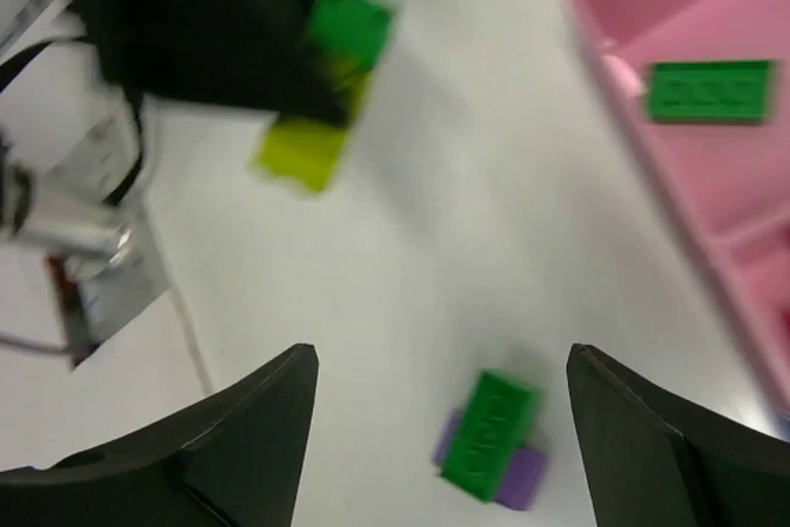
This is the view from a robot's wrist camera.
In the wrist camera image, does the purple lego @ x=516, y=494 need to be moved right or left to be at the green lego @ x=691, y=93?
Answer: Right.
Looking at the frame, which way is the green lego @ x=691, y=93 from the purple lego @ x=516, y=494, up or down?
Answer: Up.
